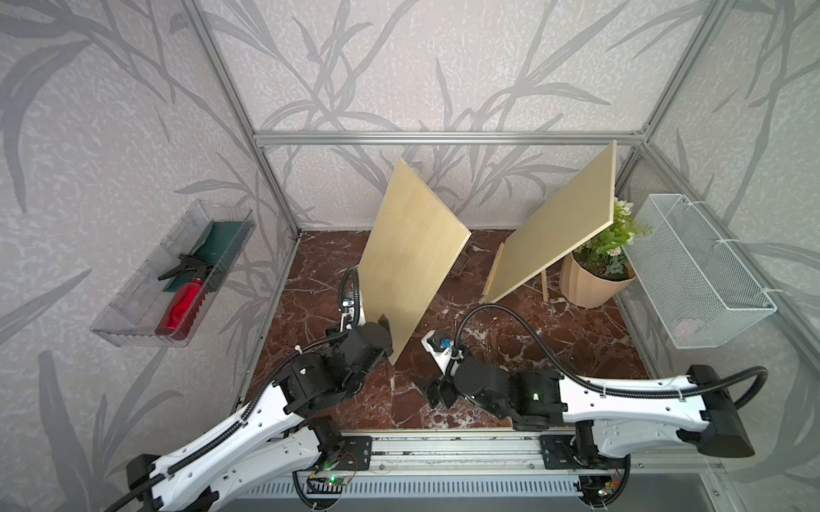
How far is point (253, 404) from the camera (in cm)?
45.1
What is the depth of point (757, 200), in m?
0.658
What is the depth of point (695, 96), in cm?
80.9
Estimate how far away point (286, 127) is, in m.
0.950
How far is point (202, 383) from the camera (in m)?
0.779
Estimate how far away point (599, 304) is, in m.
1.007
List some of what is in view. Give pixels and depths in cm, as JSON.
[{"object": "pink item in basket", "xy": [681, 330], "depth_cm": 73.1}, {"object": "green white-flowered plant", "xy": [605, 254], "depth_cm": 94.2}, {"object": "red spray bottle", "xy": [178, 319], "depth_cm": 57.1}, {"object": "beige ribbed flower pot", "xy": [581, 286], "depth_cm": 92.4}, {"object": "aluminium frame rails", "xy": [707, 216], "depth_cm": 74.2}, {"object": "green flat sheet", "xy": [219, 242], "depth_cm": 77.6}]
